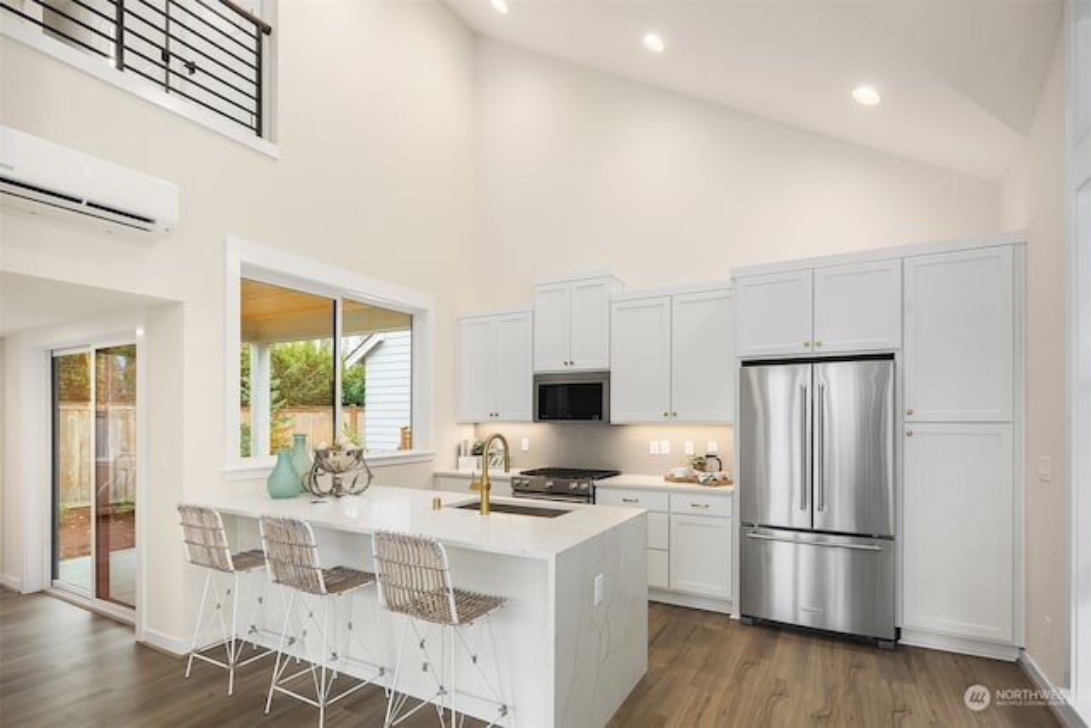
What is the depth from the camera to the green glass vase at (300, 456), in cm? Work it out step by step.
Edge pixels: (296, 433), (304, 486)
Actual size across the view ≈ 35.3 cm
Apparent size = √((304 − 296)² + (486 − 433)²) = 54 px
Focal length ≈ 590 px
Distance = focal length × actual size ÷ apparent size = 590 × 35.3 ÷ 54 = 385.7 cm
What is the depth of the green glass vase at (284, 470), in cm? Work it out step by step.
Edge pixels: (284, 447), (284, 499)
Actual size across the view ≈ 32.2 cm
Apparent size = 499 − 447 = 52 px
Distance = focal length × actual size ÷ apparent size = 590 × 32.2 ÷ 52 = 365.3 cm
